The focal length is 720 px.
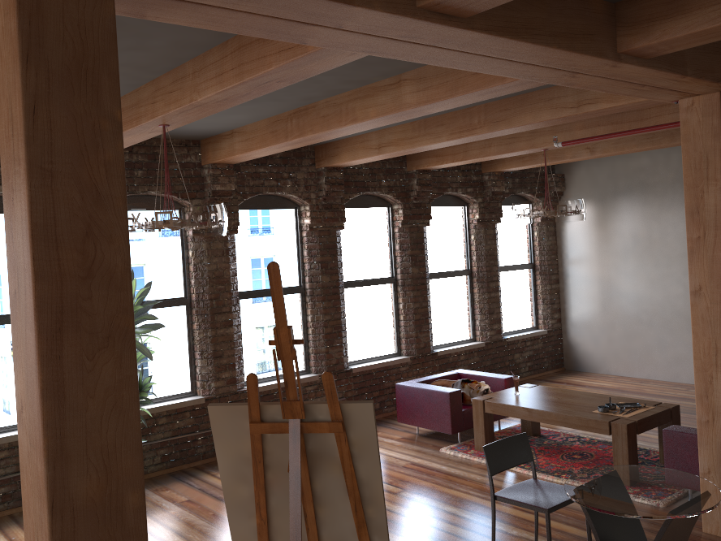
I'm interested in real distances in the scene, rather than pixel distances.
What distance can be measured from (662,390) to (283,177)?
5799 millimetres

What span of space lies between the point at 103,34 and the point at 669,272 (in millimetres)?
9397

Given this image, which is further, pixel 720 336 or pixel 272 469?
pixel 720 336

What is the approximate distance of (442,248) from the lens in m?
10.1

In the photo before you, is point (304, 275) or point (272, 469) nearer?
point (272, 469)

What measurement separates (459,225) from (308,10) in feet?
25.7

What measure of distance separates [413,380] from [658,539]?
509cm

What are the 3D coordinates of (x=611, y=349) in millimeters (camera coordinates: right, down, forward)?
(3802, 1196, 10853)

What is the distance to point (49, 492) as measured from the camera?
211 cm

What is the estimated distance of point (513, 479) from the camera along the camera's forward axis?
6.50 m

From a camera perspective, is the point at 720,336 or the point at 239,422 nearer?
the point at 239,422

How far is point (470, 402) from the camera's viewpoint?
7.87m

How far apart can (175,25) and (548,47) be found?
192 centimetres

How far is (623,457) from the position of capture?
6073 mm

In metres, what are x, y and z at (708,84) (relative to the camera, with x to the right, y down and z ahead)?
(2.23, -1.19, 4.54)

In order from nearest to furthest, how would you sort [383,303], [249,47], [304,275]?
1. [249,47]
2. [304,275]
3. [383,303]

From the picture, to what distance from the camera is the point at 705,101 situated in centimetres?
487

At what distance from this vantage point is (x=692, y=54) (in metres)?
4.31

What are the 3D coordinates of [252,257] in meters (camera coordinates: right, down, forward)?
(-1.24, -0.14, 8.23)

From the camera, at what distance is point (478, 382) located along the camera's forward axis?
799 centimetres

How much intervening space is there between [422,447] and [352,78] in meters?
4.19

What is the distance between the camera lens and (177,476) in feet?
23.7

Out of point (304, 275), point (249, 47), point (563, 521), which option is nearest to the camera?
point (249, 47)
